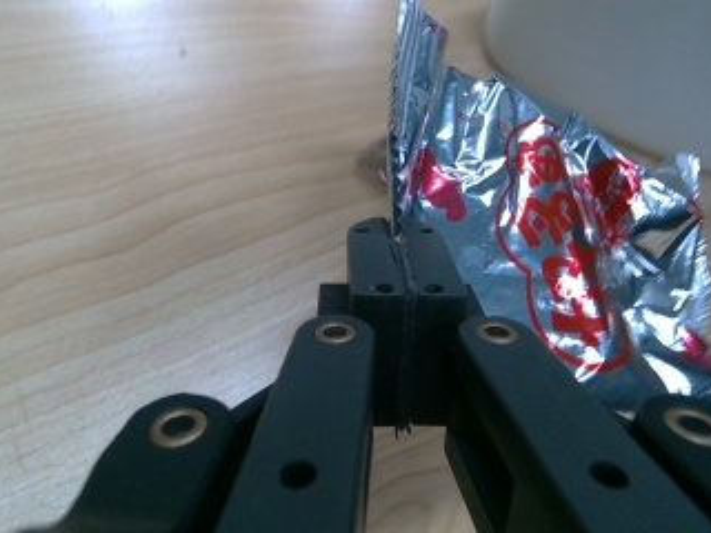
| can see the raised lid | no |
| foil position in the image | (x=541, y=234) |
